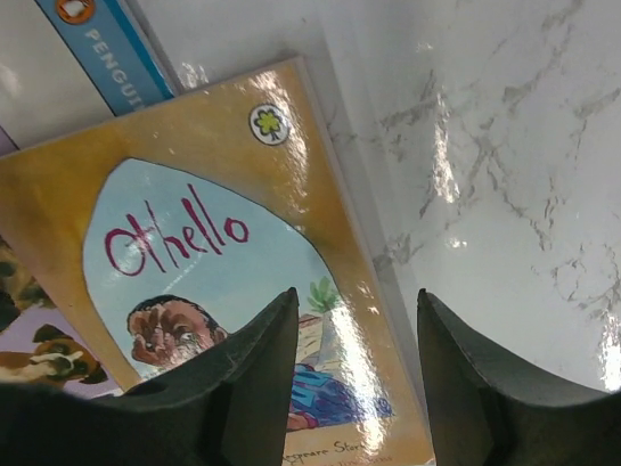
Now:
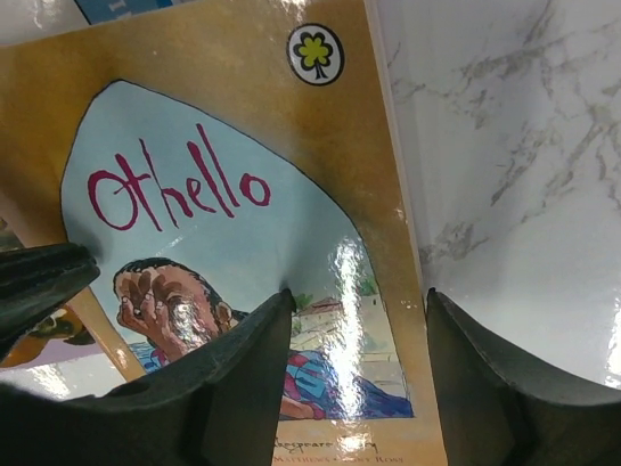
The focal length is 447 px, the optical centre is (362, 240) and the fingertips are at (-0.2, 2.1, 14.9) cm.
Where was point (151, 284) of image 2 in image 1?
[159, 318]
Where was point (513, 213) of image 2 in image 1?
[437, 222]
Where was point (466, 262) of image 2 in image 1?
[410, 266]
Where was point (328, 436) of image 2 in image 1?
[323, 444]
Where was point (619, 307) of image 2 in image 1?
[534, 289]
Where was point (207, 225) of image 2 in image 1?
[201, 263]
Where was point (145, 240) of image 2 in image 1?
[152, 282]
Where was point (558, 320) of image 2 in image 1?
[492, 306]
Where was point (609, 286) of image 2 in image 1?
[522, 272]
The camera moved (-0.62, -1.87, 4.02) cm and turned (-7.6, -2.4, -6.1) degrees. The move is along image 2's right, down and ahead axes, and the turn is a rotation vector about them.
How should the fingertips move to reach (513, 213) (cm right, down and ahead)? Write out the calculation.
Same point in image 1: (437, 222)
Lens distortion: small
With the camera's turn undone = (437, 222) rotated by (7.6, 2.4, 6.1) degrees = (462, 171)
Shift in x = 462 − 513 = -51 px
Pixels from centre = 462 − 362 = 100 px
Depth = (focal length × move right − pixels from centre × move ahead) / shift = (447 × (-0.62) − 100 × 4.02) / (-51) = (-277.14 − 402) / (-51) = -679.14 / (-51) = 13.3 cm
Right of the camera = (x − centre x) × depth / focal length = (513 − 362) × 13.3 / 447 = 4.5 cm
Down from the camera = (y − centre y) × depth / focal length = (213 − 240) × 13.3 / 447 = -0.8 cm
Offset = (right, down, depth) − fingertips = (4.5, -0.8, 13.3) − (-0.2, 2.1, 14.9) = (4.7, -2.9, -1.6) cm
Between the fingers? no
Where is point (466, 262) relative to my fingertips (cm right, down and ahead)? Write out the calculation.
Same point in image 1: (410, 266)
Lens distortion: small
With the camera's turn undone = (410, 266) rotated by (7.6, 2.4, 6.1) degrees = (429, 213)
Shift in y = 213 − 262 = -49 px
Pixels from centre = 213 − 240 = -27 px
Depth = (focal length × move down − pixels from centre × move ahead) / shift = (447 × (-1.87) − (-27) × 4.02) / (-49) = (-835.89 − (-108.54)) / (-49) = -727.35 / (-49) = 14.8 cm
Right of the camera = (x − centre x) × depth / focal length = (466 − 362) × 14.8 / 447 = 3.4 cm
Down from the camera = (y − centre y) × depth / focal length = (262 − 240) × 14.8 / 447 = 0.7 cm
Offset = (right, down, depth) − fingertips = (3.4, 0.7, 14.8) − (-0.2, 2.1, 14.9) = (3.6, -1.4, -0.1) cm
Between the fingers? maybe
